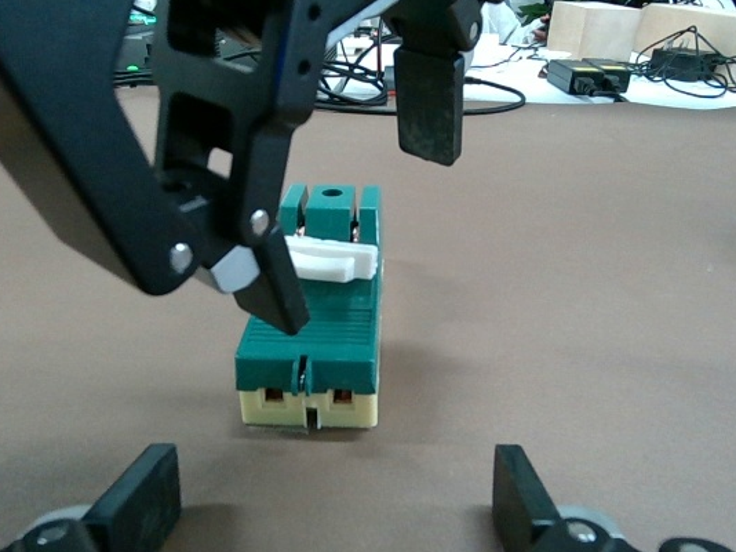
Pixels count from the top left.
the spot at (179, 344) or the white lever at (335, 255) in front = The white lever at (335, 255).
the spot at (403, 220) ↔ the white lever at (335, 255) distance = 144 millimetres.
depth of the spot at (465, 7) = 150 millimetres.
the spot at (408, 381) depth = 195 millimetres.
closest between the spot at (243, 98) and the spot at (403, 220) = The spot at (243, 98).
